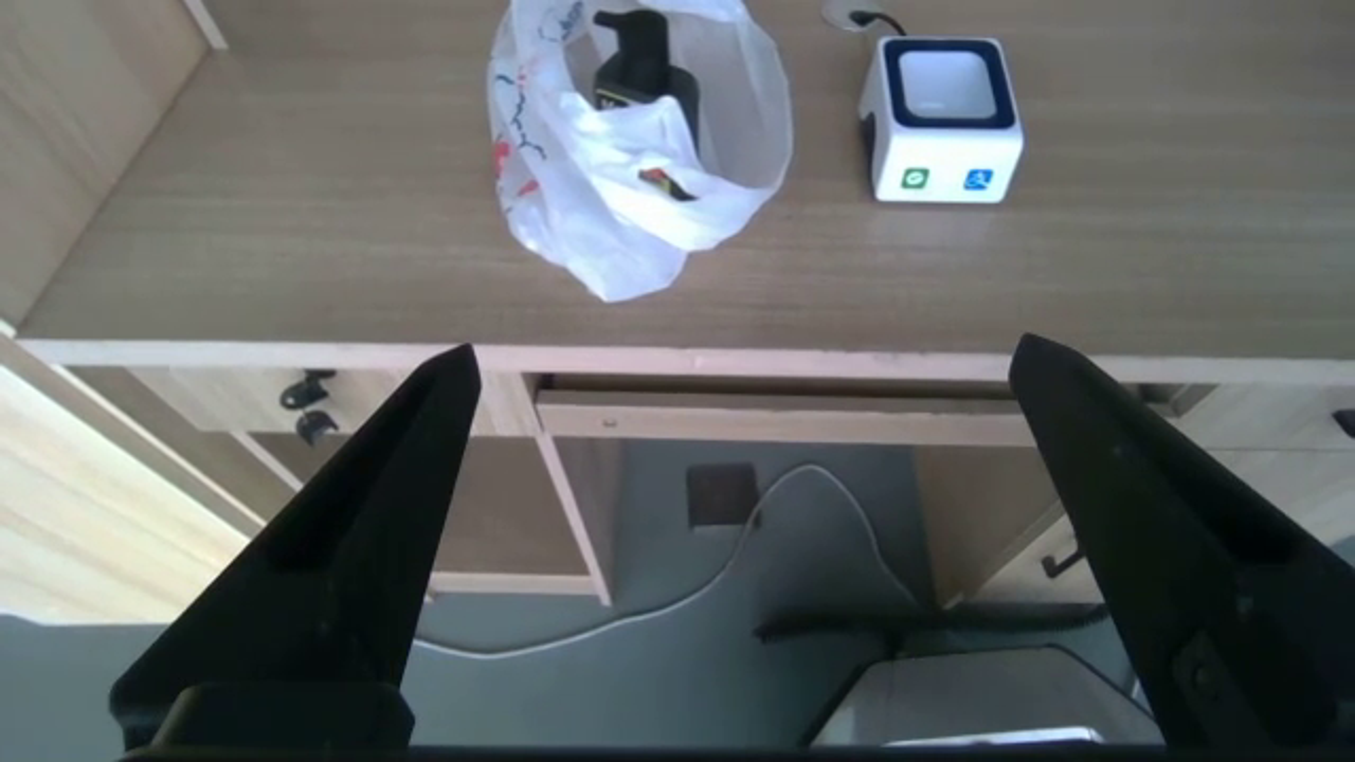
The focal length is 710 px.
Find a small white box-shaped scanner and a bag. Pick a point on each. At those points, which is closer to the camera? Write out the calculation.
Small white box-shaped scanner: pixel (943, 136), depth ≈ 46.3 cm
Bag: pixel (600, 168), depth ≈ 36.4 cm
Compare the depths: 36.4 < 46.3
Closer to the camera: bag
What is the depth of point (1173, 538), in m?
0.086
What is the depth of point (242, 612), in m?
0.076
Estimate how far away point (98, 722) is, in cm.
100.0
